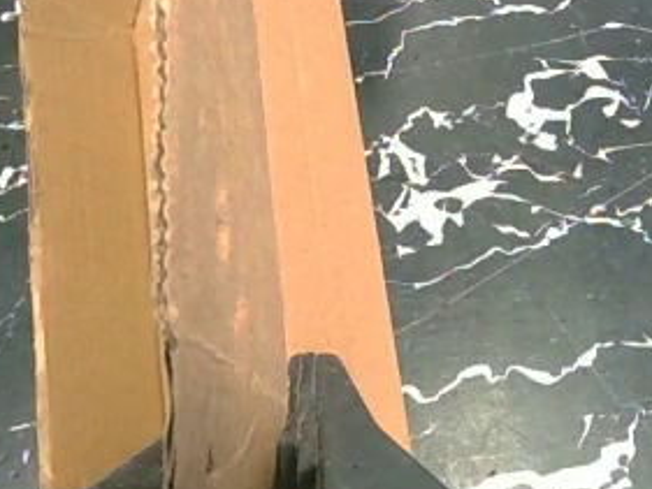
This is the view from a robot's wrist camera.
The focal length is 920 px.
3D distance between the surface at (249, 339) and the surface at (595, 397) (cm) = 20.6
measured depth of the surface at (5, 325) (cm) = 31.0
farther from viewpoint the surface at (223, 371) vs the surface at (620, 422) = surface at (620, 422)
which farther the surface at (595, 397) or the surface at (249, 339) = surface at (595, 397)
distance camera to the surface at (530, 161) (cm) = 31.8
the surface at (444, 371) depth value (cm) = 29.5
